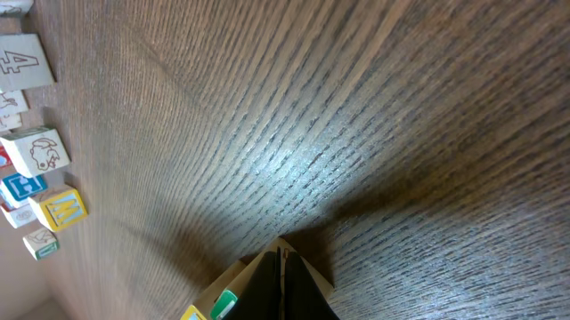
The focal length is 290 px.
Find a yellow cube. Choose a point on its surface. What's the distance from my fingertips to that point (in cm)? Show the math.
Where the fingertips would meet: at (281, 265), depth ≈ 9.5 cm
Yellow cube: at (56, 204), depth ≈ 24.8 cm
Forward = object depth − fingertip depth = 24.8 − 9.5 = 15.3 cm
Right of the fingertips ≈ -19.5 cm
Down from the fingertips ≈ 0.4 cm
Total distance = √(forward² + right² + down²) = √(15.3² + (-19.5)² + 0.4²) = 24.8 cm
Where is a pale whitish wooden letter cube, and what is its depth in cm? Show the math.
Pixel: (40, 241)
Opposite edges: (35, 232), (48, 254)
Size in the image = √((48 − 35)² + (254 − 232)²) = 26 px
Physical size ≈ 3.7 cm
Distance from the camera = focal length × physical size ÷ size in the image = 290 × 3.7 ÷ 26 = 41.3 cm
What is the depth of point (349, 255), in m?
0.098
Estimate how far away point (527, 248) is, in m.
0.066
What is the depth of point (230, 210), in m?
0.129
